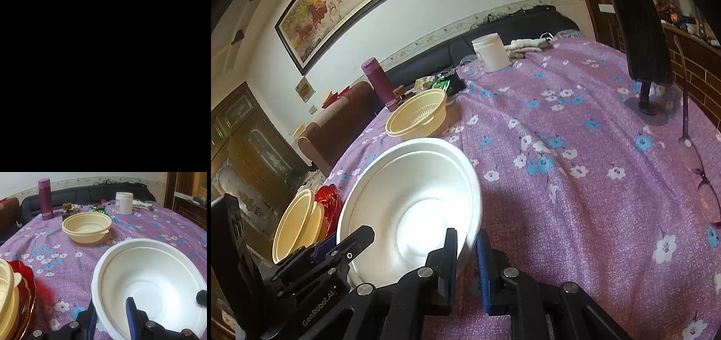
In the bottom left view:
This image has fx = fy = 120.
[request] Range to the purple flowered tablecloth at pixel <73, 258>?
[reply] approximately 28.5 cm
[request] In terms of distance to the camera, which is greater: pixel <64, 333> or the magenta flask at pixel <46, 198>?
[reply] the magenta flask at pixel <46, 198>
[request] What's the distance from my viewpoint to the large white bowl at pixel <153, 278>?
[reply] approximately 17.2 cm
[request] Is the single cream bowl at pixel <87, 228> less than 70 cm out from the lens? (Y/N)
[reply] Y
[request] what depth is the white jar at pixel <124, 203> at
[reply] approximately 54.0 cm
